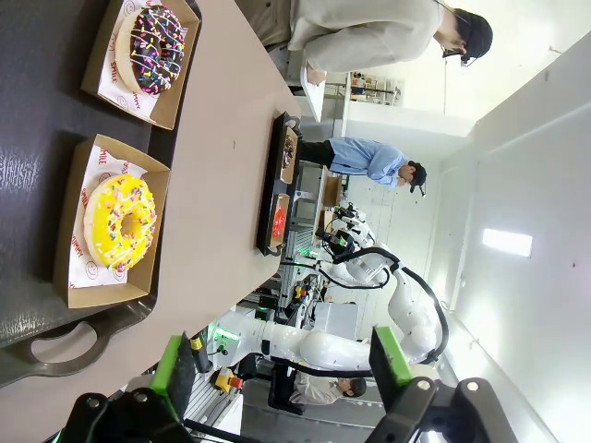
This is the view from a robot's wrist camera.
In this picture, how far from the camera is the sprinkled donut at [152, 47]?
About 26.2 cm.
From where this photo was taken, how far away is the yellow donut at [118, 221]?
About 28.4 cm.
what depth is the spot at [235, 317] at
About 110.6 cm.
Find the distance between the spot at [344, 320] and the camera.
About 270.6 cm.
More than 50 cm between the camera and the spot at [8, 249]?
No.
